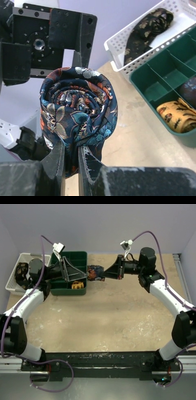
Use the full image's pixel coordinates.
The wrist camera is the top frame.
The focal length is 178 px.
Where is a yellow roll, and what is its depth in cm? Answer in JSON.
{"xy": [180, 116], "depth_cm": 32.8}
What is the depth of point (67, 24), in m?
0.235
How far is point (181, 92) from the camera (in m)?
0.377
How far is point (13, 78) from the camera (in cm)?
24.7
